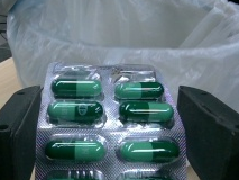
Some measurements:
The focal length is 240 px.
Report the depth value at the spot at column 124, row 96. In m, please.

0.105 m.

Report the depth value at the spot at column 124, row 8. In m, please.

0.328 m.

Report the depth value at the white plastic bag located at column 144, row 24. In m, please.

0.335 m.

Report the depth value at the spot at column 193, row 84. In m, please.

0.179 m.

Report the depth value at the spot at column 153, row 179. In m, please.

0.087 m.

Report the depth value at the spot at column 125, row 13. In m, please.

0.332 m.

